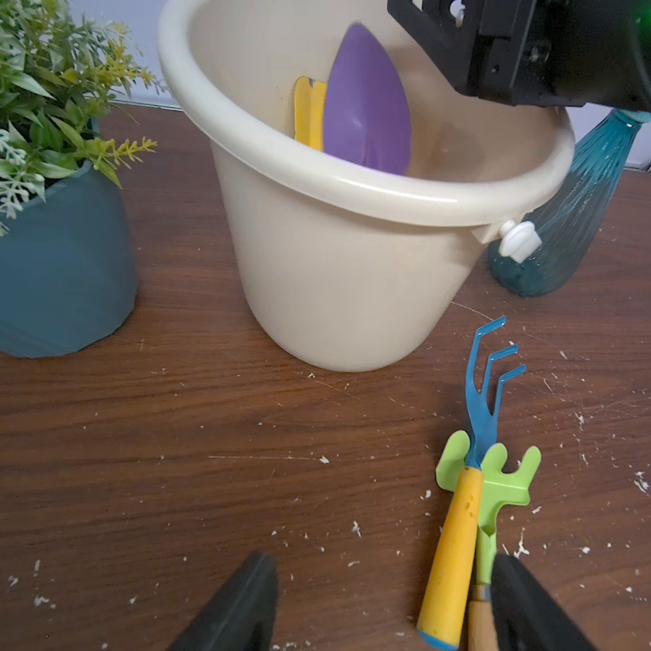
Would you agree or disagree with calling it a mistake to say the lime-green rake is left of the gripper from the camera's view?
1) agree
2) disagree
1) agree
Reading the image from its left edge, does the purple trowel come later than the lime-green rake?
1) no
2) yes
1) no
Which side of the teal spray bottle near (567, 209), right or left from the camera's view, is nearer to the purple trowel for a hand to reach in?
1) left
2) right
1) left
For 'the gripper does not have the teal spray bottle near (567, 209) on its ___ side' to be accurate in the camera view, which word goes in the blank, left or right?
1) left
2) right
1) left
